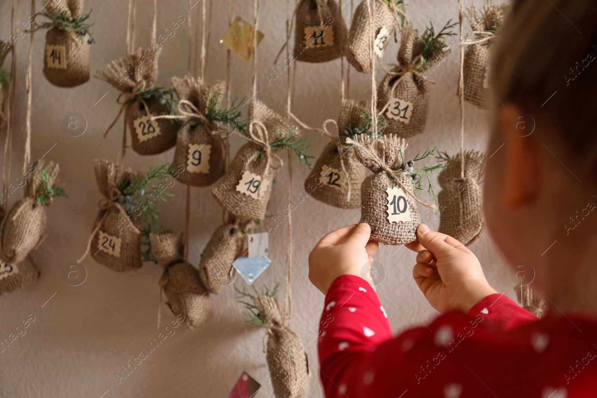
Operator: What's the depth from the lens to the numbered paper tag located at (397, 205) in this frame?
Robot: 60.3 cm
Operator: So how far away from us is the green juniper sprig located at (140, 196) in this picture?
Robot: 83.0 cm
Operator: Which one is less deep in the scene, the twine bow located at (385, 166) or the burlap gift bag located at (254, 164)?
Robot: the twine bow
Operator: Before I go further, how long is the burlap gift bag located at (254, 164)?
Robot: 12.6 cm
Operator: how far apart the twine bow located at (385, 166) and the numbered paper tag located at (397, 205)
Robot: 3.8 cm
